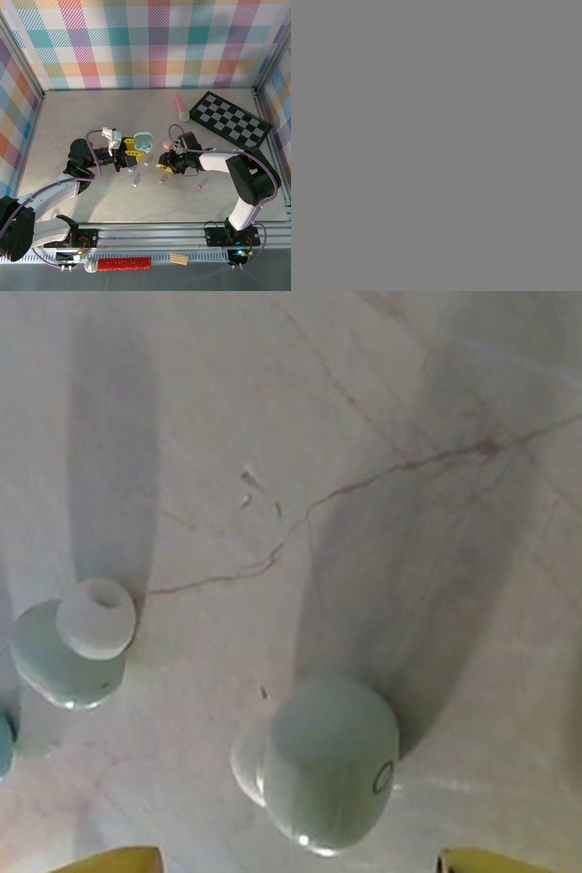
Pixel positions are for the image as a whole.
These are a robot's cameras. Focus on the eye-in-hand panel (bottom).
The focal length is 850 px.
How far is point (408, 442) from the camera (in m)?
0.085
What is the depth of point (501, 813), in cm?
9.3
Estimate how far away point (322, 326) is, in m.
0.088
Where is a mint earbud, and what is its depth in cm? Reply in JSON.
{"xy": [328, 766], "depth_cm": 9.3}
